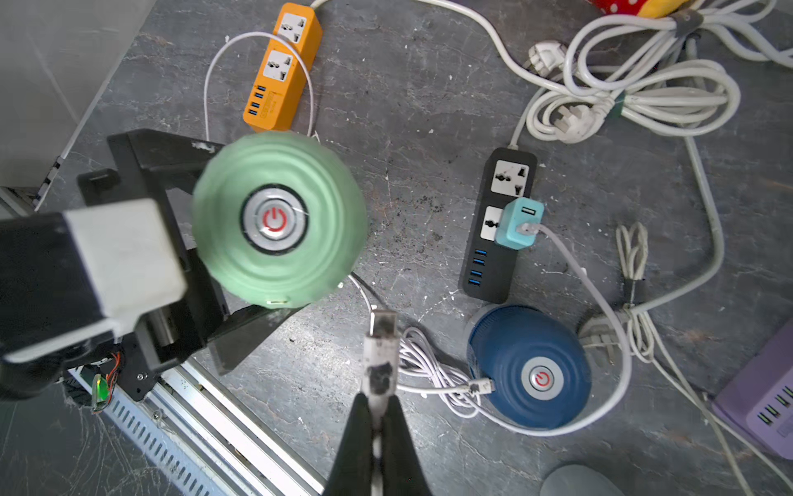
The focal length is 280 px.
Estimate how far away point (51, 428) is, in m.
0.399
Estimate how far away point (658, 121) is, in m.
0.305
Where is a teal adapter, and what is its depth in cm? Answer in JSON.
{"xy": [516, 234], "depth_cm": 25.6}
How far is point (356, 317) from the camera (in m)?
0.348
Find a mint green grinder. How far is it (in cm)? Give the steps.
Pixel: (279, 207)
Opposite edges: (193, 219), (366, 219)
Size in the image = 366 − 193 = 173 px
True size ≈ 7.7 cm
Depth = focal length × true size / size in the image = 280 × 7.7 / 173 = 12.5 cm
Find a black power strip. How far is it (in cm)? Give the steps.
Pixel: (510, 168)
Opposite edges: (481, 299), (514, 150)
Size in the image = √((514 − 481)² + (299 − 150)²) = 153 px
True size ≈ 15.6 cm
Depth = focal length × true size / size in the image = 280 × 15.6 / 153 = 28.5 cm
